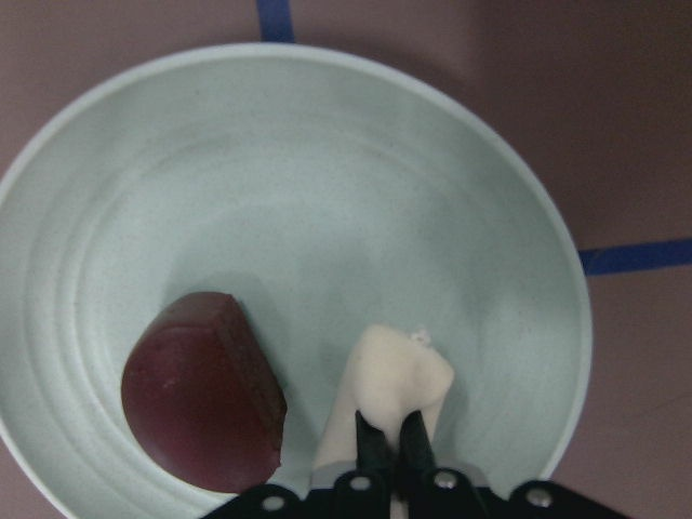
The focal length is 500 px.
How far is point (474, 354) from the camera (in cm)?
18.1
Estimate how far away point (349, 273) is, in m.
0.174
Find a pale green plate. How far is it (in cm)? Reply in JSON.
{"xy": [325, 151], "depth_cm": 15.9}
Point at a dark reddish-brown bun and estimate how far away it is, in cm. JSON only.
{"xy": [200, 395], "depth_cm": 14.8}
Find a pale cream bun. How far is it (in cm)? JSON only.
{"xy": [395, 373], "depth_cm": 16.5}
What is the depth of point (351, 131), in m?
0.153
